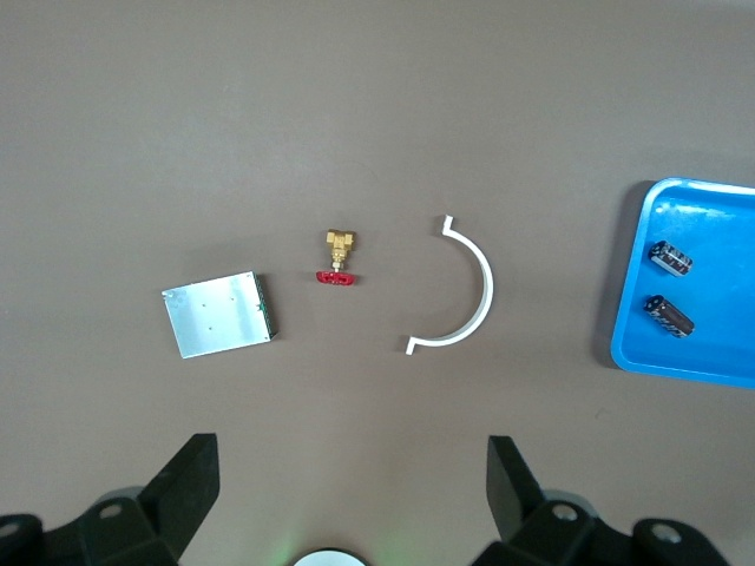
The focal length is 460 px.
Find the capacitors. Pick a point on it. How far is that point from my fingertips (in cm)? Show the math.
Where the fingertips would meet: at (352, 460), depth ≈ 16.4 cm
Capacitors: at (670, 315), depth ≈ 61.5 cm
Forward = object depth − fingertip depth = 61.5 − 16.4 = 45.1 cm
Right of the fingertips ≈ 40.3 cm
Down from the fingertips ≈ -2.5 cm
Straight-line distance = √(forward² + right² + down²) = √(45.1² + 40.3² + (-2.5)²) = 60.5 cm
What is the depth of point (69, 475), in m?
0.709
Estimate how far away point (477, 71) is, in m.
0.594
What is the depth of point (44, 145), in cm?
62.7
